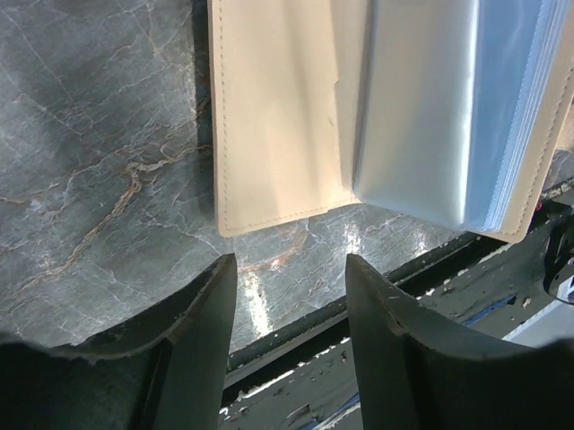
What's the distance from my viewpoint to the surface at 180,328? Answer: About 8.0 centimetres.
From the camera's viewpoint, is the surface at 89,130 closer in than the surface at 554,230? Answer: Yes.
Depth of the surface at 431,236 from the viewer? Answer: About 25.0 centimetres.
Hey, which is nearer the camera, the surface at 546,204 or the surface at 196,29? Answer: The surface at 196,29.
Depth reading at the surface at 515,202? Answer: About 15.9 centimetres.
